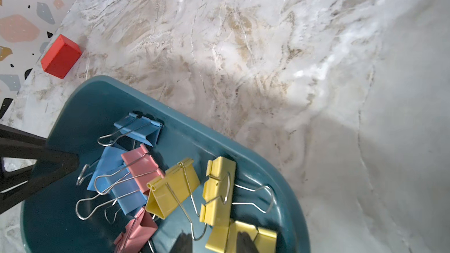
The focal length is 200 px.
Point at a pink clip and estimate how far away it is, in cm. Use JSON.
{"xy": [145, 164], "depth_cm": 20.6}
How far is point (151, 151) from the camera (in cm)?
22.1
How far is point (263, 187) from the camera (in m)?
0.160
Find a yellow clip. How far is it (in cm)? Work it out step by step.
Position in the image: (182, 180)
Opposite edges: (146, 210), (193, 167)
Span in pixels = √((193 − 146)² + (210 − 167)²) = 64 px
True span ≈ 5.2 cm
Distance from the camera = focal length × true span ÷ span in pixels = 200 × 5.2 ÷ 64 = 16.2 cm
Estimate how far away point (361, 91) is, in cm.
15.3
